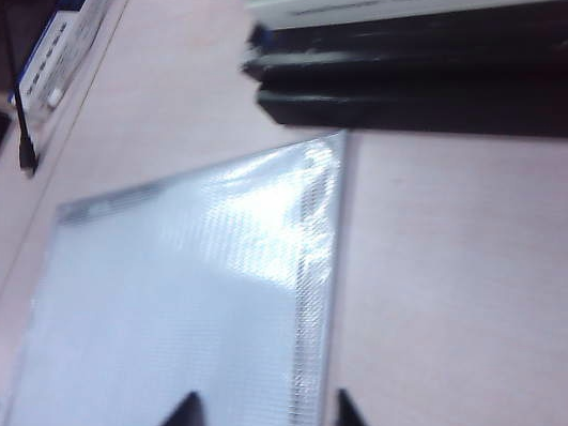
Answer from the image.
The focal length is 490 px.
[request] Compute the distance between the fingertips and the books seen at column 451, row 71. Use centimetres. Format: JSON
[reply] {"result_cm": 16.7}
